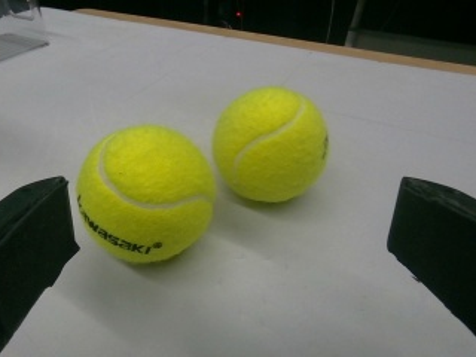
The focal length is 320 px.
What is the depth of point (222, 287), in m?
0.16
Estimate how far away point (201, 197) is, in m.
0.14
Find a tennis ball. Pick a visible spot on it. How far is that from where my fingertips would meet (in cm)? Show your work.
Where the fingertips would meet: at (228, 197), depth ≈ 11.2 cm
Tennis ball: at (145, 183), depth ≈ 12.9 cm
Forward = object depth − fingertip depth = 12.9 − 11.2 = 1.7 cm
Right of the fingertips ≈ -3.2 cm
Down from the fingertips ≈ -0.4 cm
Total distance = √(forward² + right² + down²) = √(1.7² + (-3.2)² + (-0.4)²) = 3.6 cm
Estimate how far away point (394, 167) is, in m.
0.23
